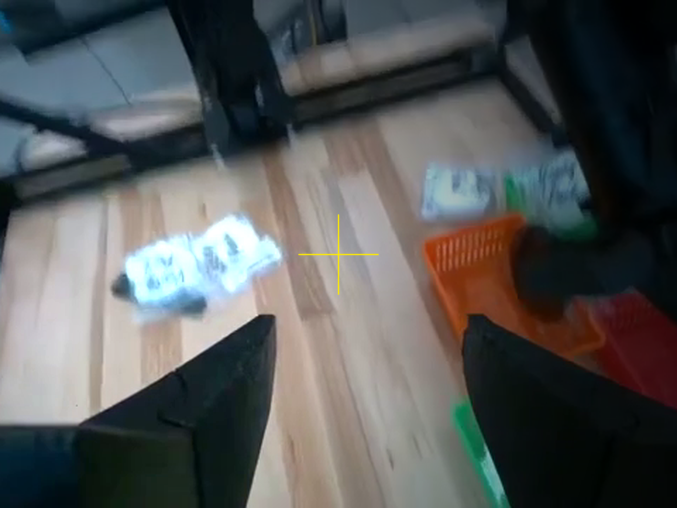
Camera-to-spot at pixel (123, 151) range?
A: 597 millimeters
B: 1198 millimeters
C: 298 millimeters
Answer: A
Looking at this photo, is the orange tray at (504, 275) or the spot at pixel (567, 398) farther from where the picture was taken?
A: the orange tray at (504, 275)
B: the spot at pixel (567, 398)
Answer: A
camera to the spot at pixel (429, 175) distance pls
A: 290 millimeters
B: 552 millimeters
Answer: B
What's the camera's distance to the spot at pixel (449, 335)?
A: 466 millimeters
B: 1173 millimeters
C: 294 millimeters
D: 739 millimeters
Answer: A
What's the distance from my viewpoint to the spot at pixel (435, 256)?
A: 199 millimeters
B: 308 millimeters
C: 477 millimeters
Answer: C
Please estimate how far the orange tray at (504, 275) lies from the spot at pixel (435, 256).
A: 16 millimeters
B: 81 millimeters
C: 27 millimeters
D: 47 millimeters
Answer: B
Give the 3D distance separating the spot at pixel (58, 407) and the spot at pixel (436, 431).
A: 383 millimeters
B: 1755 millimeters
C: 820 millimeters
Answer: A
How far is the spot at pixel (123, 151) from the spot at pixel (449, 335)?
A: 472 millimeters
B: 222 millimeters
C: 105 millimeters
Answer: A
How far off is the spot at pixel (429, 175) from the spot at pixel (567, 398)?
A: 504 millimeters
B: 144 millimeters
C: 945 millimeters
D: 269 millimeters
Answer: A
